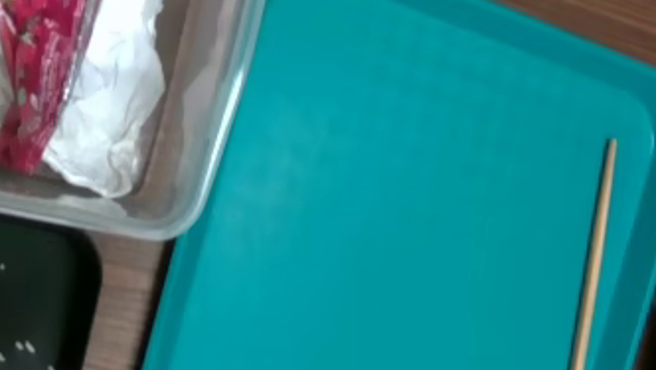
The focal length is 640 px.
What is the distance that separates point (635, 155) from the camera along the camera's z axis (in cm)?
45.1

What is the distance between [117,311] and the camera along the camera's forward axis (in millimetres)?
324

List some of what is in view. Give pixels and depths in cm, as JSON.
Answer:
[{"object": "red-and-white scrap", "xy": [42, 6], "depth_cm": 27.3}]

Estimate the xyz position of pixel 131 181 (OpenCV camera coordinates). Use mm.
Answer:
(-100, -2, 316)

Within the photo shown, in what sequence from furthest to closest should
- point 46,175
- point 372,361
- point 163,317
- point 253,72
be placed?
1. point 372,361
2. point 253,72
3. point 163,317
4. point 46,175

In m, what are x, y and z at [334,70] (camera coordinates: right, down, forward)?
(0.002, -0.063, 0.369)

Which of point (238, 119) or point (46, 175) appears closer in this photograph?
point (46, 175)

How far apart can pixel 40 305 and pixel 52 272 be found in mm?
18

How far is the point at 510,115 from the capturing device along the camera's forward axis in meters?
0.413

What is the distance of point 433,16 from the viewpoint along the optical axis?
39.2 cm

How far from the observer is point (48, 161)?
0.946 feet

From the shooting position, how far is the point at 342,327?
0.372 meters

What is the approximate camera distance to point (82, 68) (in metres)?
0.298

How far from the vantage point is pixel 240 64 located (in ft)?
0.812

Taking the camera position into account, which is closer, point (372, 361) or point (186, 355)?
point (186, 355)

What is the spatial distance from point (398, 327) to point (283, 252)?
0.280ft

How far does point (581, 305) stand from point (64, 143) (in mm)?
331

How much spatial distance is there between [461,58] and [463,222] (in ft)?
0.316
